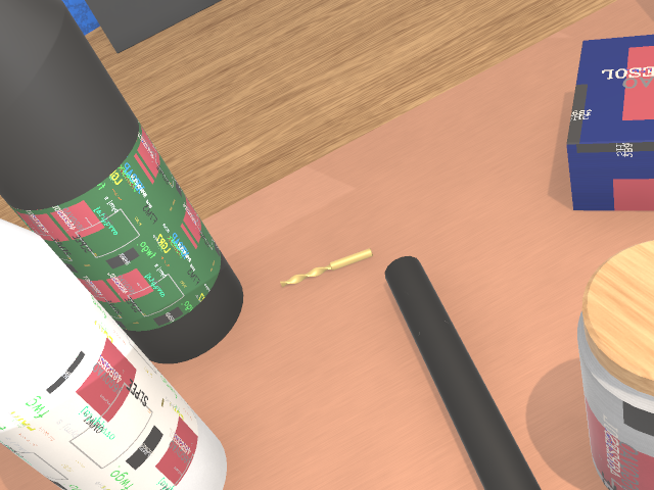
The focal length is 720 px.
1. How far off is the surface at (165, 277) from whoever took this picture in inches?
17.5 inches
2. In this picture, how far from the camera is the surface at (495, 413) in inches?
14.8 inches
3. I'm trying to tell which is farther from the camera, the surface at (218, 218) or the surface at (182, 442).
the surface at (218, 218)
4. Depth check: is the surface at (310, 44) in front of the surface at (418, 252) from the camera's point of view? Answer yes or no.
no
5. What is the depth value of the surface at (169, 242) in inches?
17.3 inches
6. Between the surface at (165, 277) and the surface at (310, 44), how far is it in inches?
71.9 inches
